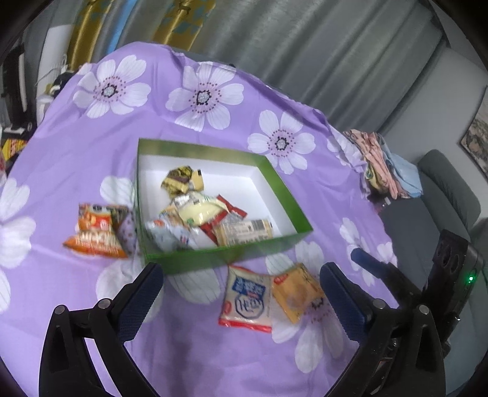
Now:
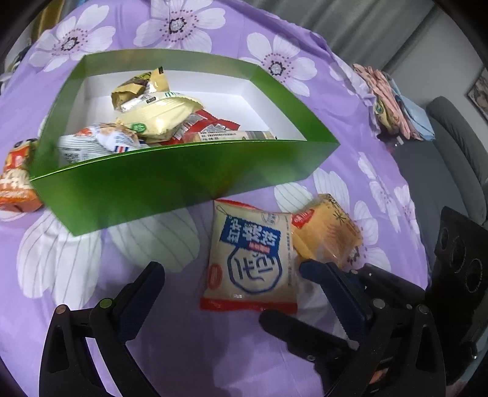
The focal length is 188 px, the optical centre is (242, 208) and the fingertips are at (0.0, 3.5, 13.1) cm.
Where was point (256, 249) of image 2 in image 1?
[250, 295]
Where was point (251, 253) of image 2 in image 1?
[248, 297]
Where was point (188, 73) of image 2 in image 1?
[212, 162]
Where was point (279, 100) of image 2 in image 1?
[277, 191]
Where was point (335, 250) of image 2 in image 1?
[299, 299]
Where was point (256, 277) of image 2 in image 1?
[249, 310]
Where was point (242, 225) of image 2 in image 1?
[244, 281]
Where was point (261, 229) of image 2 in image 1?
[254, 284]
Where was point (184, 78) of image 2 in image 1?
[210, 165]
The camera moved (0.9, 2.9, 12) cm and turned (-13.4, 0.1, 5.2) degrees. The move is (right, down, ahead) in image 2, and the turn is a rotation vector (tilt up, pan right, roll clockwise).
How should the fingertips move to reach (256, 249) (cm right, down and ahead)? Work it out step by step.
In image 1: (250, 295)
Lens distortion: small
Corrected for the turn = (250, 295) rotated by (13.4, -0.1, -5.2) degrees = (254, 245)
Shift in y = 245 - 249 = -4 px, too small to triangulate
Depth ~ 14.0 cm
Right of the camera = (x - centre x) * depth / focal length = (256 - 242) * 14.0 / 188 = 1.0 cm
Down from the camera = (y - centre y) * depth / focal length = (249 - 208) * 14.0 / 188 = 3.1 cm
Offset = (right, down, depth) - fingertips = (1.0, 3.1, 14.0) - (0.0, 3.5, 13.1) = (1.0, -0.4, 0.9) cm
Is that point where the fingertips would close? maybe
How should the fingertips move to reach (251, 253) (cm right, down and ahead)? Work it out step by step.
In image 1: (248, 297)
Lens distortion: small
Corrected for the turn = (248, 297) rotated by (13.4, -0.1, -5.2) degrees = (253, 247)
Shift in y = 247 - 253 = -6 px, too small to triangulate
Depth ~ 13.8 cm
Right of the camera = (x - centre x) * depth / focal length = (251 - 242) * 13.8 / 188 = 0.7 cm
Down from the camera = (y - centre y) * depth / focal length = (253 - 208) * 13.8 / 188 = 3.3 cm
Offset = (right, down, depth) - fingertips = (0.7, 3.3, 13.8) - (0.0, 3.5, 13.1) = (0.7, -0.2, 0.7) cm
Is that point where the fingertips would close? maybe
